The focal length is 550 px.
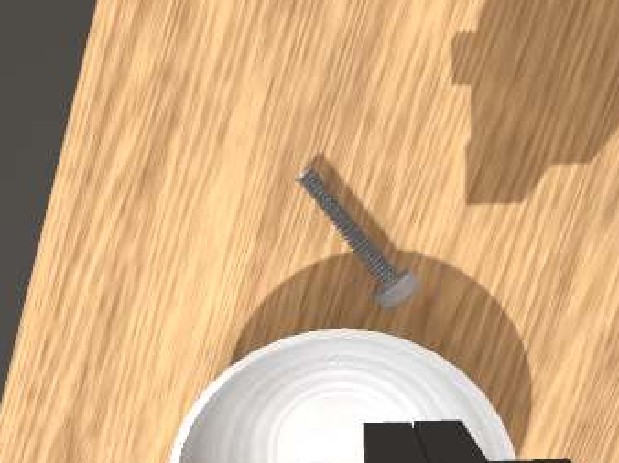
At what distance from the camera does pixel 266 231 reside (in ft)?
0.810

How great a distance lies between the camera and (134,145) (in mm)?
247

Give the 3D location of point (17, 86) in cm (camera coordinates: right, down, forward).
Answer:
(-48.6, -23.8, 96.6)

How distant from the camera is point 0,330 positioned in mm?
986

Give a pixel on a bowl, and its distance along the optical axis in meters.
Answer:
[273, 449], 0.247 meters

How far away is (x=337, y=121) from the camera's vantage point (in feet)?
0.799

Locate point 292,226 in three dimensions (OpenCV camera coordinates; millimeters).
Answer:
(-7, -2, 246)

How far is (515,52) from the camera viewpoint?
239 mm

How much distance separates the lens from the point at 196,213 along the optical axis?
248mm

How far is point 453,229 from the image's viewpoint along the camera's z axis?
9.59 inches

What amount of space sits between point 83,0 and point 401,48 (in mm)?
874

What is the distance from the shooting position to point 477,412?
0.210 metres
